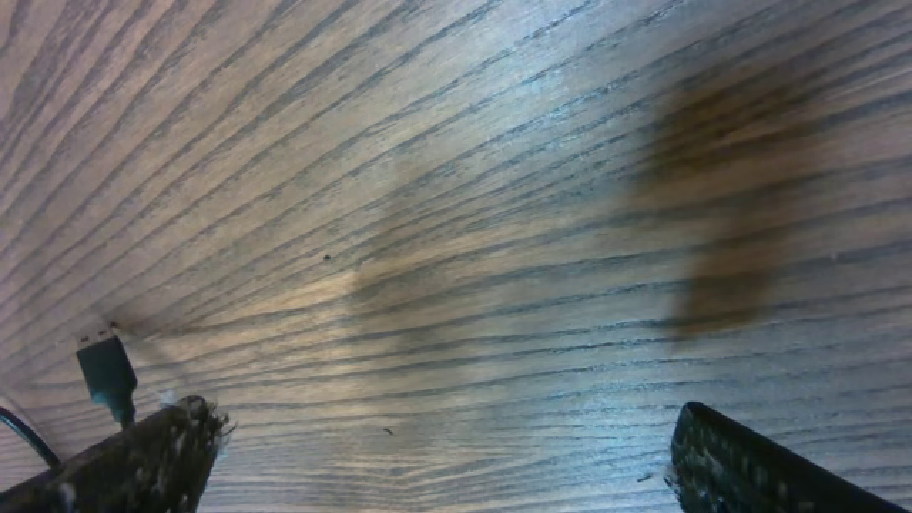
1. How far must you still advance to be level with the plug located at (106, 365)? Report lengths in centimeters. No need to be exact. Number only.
8
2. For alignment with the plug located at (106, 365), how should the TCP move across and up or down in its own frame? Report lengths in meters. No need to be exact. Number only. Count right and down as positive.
-0.14, 0.05
